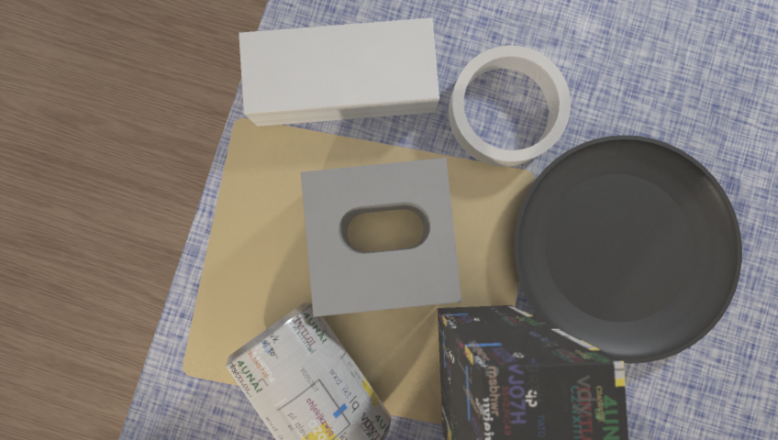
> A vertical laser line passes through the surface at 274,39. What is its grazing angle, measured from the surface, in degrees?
90
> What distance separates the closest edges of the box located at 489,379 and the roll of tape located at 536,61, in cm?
11.5
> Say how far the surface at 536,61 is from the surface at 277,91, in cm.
20.5
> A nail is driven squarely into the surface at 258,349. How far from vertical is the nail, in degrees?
2
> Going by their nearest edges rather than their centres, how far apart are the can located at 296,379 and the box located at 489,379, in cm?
4.1
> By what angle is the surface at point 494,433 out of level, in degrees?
0
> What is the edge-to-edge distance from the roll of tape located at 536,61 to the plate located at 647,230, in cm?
1.0
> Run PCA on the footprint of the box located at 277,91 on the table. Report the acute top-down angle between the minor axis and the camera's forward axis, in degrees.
5
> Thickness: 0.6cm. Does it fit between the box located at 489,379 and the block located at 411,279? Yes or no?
yes
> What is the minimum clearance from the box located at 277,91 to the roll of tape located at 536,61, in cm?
1.2
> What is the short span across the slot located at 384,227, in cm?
3.3
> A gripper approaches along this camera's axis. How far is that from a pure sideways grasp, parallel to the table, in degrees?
87
